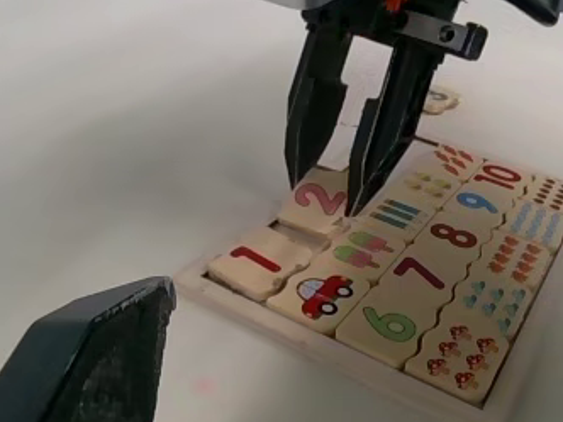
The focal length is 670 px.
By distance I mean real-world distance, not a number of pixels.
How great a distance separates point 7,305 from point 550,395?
0.627 ft

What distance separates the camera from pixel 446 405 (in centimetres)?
21.6

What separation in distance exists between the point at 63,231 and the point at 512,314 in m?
0.18

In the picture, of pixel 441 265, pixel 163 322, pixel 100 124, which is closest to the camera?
pixel 163 322

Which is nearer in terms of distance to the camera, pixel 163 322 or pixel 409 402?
pixel 163 322

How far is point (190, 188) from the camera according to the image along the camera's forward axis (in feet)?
1.05

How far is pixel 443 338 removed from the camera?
0.787 ft

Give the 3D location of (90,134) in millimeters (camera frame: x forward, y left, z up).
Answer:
(356, 97, 39)

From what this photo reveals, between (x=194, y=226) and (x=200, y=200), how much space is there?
0.02 metres

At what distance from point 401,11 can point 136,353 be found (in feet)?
0.60

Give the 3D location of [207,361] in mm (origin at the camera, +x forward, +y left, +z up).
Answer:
(226, 24, -50)

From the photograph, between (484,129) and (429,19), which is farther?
(484,129)

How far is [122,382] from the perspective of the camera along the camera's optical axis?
0.08 metres

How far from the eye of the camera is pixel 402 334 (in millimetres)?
241

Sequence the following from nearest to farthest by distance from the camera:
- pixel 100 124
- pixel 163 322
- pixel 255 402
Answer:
pixel 163 322, pixel 255 402, pixel 100 124

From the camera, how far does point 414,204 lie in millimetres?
320

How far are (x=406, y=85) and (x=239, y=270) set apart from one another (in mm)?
99

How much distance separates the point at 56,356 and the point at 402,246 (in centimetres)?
22.9

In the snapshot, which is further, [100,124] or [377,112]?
[100,124]

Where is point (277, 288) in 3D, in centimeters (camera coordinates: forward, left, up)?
(25.8, 0.1, -3.0)

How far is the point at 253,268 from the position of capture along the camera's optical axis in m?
0.27

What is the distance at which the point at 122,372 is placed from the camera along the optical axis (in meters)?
0.08

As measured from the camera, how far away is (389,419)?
0.21 metres
